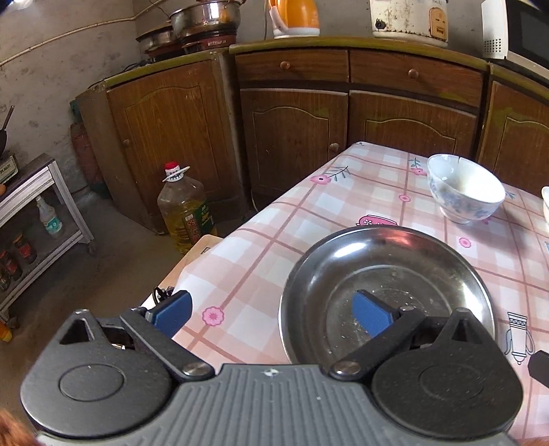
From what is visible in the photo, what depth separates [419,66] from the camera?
0.461m

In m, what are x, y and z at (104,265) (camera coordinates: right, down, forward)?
(-0.745, 0.139, 0.951)

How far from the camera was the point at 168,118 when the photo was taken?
0.751m

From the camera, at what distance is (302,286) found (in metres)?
0.227

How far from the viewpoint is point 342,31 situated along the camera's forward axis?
825 millimetres

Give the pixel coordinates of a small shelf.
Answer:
(31,212)

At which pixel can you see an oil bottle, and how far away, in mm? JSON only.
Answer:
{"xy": [185, 209], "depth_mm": 822}

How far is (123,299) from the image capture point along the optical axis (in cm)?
81.9

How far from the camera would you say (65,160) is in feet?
3.891

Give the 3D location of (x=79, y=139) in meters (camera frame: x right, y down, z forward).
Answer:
(-1.101, -0.540, 1.078)

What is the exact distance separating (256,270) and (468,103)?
26.24 inches

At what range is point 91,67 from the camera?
1084 millimetres

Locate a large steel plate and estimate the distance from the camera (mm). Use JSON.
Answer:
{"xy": [395, 274], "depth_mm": 249}

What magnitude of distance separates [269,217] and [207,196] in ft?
2.356

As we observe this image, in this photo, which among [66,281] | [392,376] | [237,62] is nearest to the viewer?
[392,376]

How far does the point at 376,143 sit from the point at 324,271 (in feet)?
1.872

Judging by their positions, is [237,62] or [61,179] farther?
[61,179]

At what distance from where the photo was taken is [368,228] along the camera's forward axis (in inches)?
10.44

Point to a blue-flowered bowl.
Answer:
[465, 192]

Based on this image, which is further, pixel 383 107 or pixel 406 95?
pixel 383 107

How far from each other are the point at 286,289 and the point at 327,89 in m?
0.637
